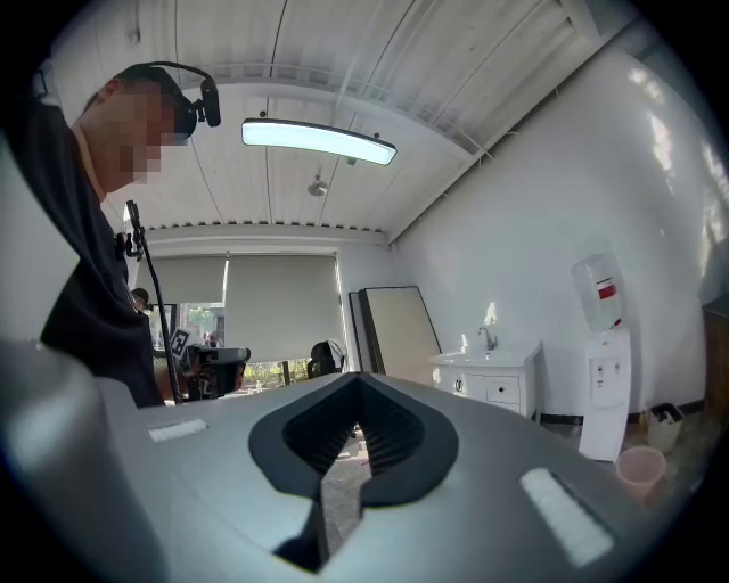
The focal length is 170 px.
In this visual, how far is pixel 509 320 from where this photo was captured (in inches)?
54.30

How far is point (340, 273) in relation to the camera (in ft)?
9.17

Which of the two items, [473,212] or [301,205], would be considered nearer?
[473,212]

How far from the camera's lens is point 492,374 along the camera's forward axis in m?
1.11

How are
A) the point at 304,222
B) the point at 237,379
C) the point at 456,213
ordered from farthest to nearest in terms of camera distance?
the point at 304,222 → the point at 456,213 → the point at 237,379

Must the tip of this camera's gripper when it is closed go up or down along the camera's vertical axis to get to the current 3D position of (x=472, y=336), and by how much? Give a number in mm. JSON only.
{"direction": "down", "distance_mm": 547}

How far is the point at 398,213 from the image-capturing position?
2684 mm

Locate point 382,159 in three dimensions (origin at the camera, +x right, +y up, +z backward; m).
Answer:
(0.200, 1.117, -1.307)

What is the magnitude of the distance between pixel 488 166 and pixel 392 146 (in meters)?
1.21

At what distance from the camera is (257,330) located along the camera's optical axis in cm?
221.5

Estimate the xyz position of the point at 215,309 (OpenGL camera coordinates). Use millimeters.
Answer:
(-2123, -339, -2090)

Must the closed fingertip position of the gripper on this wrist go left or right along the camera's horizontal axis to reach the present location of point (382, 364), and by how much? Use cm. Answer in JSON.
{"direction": "right", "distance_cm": 28.0}

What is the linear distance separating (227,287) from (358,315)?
2.04 m

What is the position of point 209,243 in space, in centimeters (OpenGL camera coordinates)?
(-232.2, 66.8, -210.3)

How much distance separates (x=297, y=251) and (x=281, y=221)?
1.793 ft

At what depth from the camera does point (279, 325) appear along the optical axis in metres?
2.35

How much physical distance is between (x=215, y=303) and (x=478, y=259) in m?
3.56

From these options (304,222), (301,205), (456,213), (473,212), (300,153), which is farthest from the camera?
(304,222)

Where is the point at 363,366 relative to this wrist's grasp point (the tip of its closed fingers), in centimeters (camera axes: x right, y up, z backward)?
(6.7, -104.5, -212.1)

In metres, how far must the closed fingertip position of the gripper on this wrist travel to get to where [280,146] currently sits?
1.57

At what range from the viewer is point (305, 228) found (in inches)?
104.46

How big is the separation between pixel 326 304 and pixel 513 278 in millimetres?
2479

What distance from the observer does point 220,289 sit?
2.17m

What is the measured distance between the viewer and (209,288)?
210.6 cm

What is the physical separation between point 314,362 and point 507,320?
6.450 feet

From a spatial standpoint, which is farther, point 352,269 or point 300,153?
point 352,269
